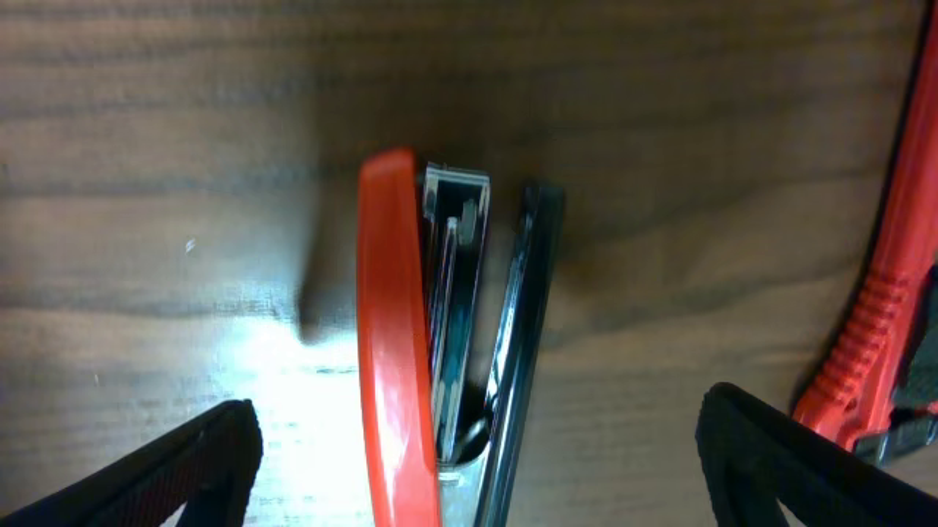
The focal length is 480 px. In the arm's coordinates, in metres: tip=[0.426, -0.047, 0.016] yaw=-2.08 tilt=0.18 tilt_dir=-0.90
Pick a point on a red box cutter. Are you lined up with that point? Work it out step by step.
Red box cutter: pixel (868, 404)
Where the gripper would land: (460, 406)
Error right in the image: about 0.102 m
Error up in the image: about -0.007 m
Image right, in the arm's axes = (cos(yaw), sin(yaw)) = (cos(-2.08), sin(-2.08)) = (-0.487, -0.873)
Image up, in the arm's axes = (-sin(yaw), cos(yaw)) = (0.873, -0.487)
Move = error right * image right + error up * image up = 0.102 * (-0.487, -0.873) + (-0.007) * (0.873, -0.487) = (-0.056, -0.086) m
Goal = tip + move = (0.426, -0.047) + (-0.056, -0.086) = (0.370, -0.133) m
Distance to move = sqrt((-0.056)^2 + (-0.086)^2) = 0.103 m
Lined up (within 0.02 m)? 0.103 >= 0.02, so no
